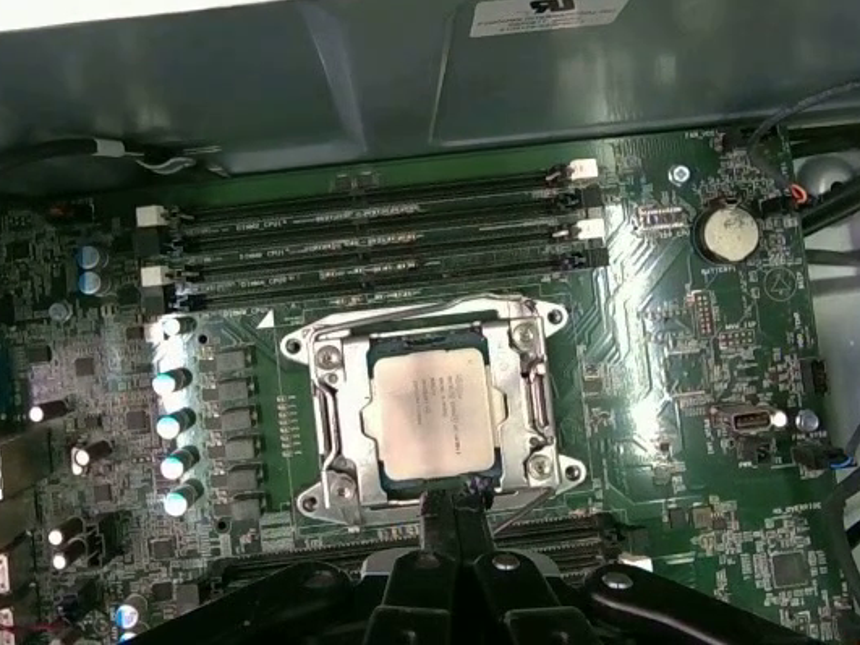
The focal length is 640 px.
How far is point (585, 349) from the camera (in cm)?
23.3
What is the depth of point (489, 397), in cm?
22.5
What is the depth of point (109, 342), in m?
0.230
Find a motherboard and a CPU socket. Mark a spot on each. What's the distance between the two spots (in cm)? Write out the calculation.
Motherboard: pixel (248, 362), depth ≈ 22.9 cm
CPU socket: pixel (433, 394), depth ≈ 22.3 cm
Gap in the image plane ≈ 6.6 cm
Depth gap = 22.9 − 22.3 = 0.6 cm
Straight-line distance = √(gap in the image plane² + depth gap²) = √(6.6² + 0.6²) = 6.6 cm
